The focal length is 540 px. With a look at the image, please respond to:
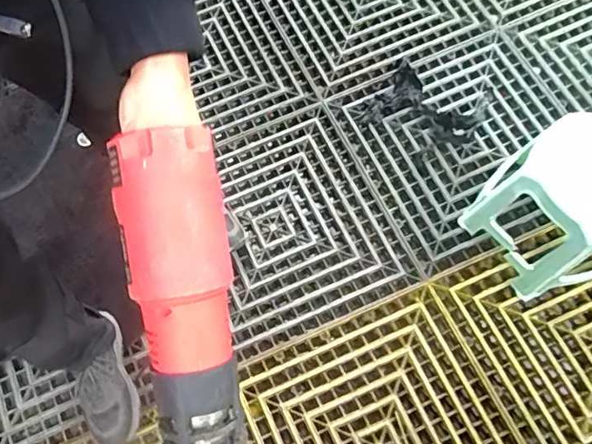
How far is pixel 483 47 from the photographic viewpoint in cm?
138.3

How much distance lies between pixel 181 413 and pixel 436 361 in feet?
2.852

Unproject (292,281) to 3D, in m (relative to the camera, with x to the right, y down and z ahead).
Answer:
(-0.009, 0.133, 1.197)

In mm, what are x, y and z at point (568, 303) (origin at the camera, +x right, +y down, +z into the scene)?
(536, 162, 1135)

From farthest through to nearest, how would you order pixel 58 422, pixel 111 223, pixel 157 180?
pixel 111 223 > pixel 58 422 > pixel 157 180

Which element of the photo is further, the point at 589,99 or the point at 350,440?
the point at 589,99

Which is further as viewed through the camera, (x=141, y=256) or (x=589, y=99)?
(x=589, y=99)

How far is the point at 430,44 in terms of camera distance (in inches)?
54.75

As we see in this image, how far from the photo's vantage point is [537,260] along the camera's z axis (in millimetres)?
1080

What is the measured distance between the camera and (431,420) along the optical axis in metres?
1.062

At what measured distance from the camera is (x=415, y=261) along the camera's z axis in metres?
1.202

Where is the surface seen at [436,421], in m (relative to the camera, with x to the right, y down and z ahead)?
(0.265, 0.379, 1.062)

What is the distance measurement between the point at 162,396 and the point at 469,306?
3.033ft

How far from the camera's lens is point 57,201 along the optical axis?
45.19 inches

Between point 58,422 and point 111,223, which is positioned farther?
point 111,223

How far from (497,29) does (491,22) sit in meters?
0.027

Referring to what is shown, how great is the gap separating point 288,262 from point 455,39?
0.708 meters

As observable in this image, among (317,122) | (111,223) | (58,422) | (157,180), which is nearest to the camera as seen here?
(157,180)

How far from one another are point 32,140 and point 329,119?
70.3 cm

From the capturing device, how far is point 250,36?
4.601 ft

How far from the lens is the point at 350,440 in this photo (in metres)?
1.055

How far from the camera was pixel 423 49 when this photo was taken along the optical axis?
1392 millimetres

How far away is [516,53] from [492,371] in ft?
2.485
